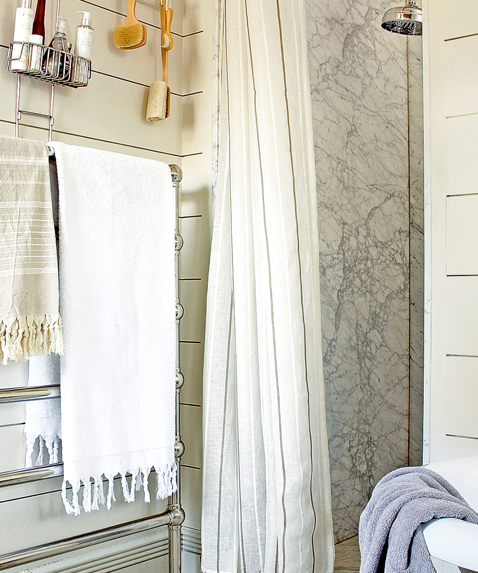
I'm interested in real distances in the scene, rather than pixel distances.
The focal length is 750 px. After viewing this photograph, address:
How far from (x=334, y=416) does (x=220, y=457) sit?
0.83 m

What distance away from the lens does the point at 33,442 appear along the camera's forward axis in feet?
6.08

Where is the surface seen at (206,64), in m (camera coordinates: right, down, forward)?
(-0.10, -0.67, 2.33)

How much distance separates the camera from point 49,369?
6.06 ft

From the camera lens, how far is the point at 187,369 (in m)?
2.30

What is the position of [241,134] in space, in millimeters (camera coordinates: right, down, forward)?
(8, -419, 2131)

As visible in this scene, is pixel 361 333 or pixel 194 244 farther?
pixel 361 333

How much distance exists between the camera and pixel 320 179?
2.82m

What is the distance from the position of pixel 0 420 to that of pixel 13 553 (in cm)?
32

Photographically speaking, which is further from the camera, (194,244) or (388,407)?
(388,407)

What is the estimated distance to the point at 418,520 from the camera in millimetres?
1029

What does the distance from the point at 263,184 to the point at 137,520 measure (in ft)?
3.22

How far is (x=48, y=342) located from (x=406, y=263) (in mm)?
2046

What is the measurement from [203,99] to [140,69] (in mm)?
211

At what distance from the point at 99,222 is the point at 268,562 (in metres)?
1.01

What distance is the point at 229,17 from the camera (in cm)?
219

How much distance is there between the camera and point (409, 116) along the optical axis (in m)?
3.45

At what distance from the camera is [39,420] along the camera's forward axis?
1.84 meters

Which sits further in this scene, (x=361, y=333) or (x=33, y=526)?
(x=361, y=333)

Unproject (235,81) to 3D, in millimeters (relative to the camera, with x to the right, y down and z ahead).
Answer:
(-10, -569, 2152)

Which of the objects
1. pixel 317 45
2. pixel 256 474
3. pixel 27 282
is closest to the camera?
pixel 27 282

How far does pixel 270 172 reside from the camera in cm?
208

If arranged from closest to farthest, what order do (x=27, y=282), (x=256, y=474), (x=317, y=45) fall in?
1. (x=27, y=282)
2. (x=256, y=474)
3. (x=317, y=45)
